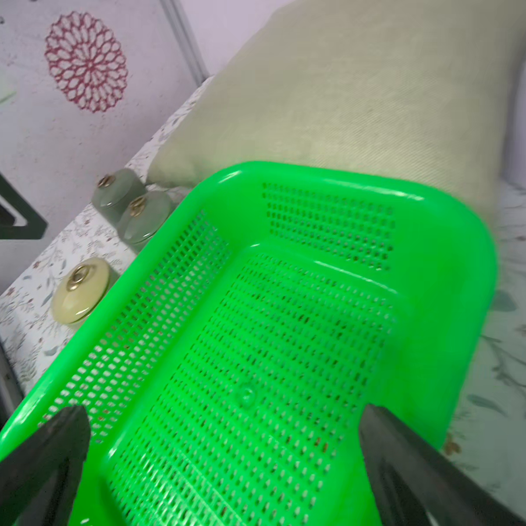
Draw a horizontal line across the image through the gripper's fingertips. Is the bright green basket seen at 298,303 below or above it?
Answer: In the image, the bright green basket seen at 298,303 is above the gripper's fingertips.
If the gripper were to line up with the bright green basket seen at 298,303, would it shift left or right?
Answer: Pretty sure it's right.
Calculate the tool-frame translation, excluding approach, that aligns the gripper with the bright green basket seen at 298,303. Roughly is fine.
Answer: Shift 3 in right and 4 in down.
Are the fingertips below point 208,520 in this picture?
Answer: No.
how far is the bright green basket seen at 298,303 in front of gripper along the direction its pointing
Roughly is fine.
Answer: 8 in from the fingertips.
